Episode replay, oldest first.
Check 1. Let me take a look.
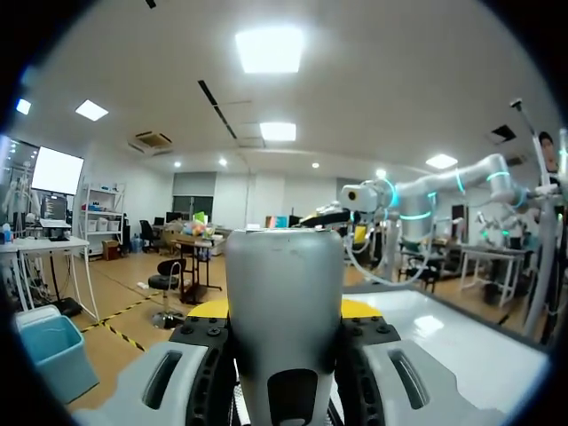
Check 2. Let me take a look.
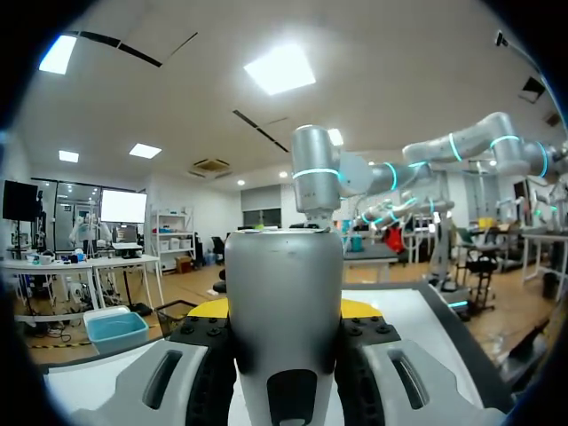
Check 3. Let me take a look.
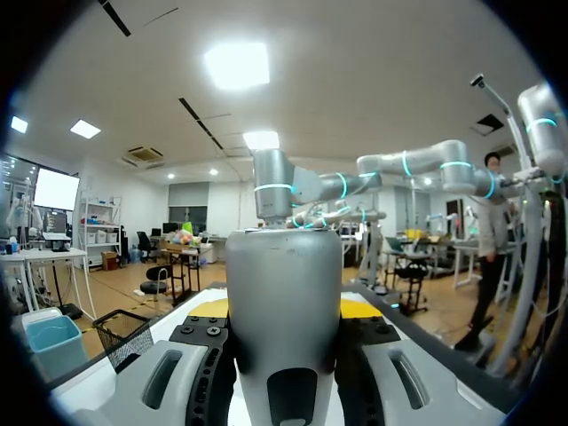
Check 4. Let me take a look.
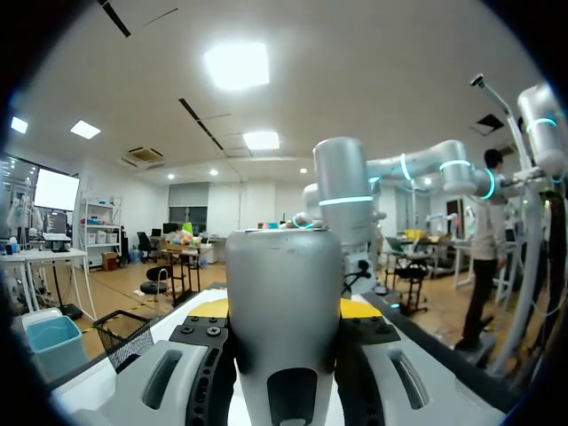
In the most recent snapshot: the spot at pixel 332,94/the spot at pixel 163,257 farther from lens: spot at pixel 163,257
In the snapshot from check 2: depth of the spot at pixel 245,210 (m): 5.93
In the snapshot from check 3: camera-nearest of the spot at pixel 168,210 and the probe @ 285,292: probe @ 285,292
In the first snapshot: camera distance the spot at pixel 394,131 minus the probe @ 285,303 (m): 2.50
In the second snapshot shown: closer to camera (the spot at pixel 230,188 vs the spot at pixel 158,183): spot at pixel 158,183
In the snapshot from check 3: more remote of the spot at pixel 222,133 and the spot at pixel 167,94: spot at pixel 222,133
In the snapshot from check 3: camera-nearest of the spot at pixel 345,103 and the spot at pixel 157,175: spot at pixel 345,103
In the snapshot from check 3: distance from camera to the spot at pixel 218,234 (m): 4.91
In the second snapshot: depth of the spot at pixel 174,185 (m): 4.40
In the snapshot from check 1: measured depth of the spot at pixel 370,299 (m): 0.54
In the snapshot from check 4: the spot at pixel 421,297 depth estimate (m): 2.05
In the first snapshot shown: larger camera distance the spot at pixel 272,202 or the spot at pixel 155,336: spot at pixel 272,202
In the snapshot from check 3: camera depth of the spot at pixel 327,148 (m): 3.52
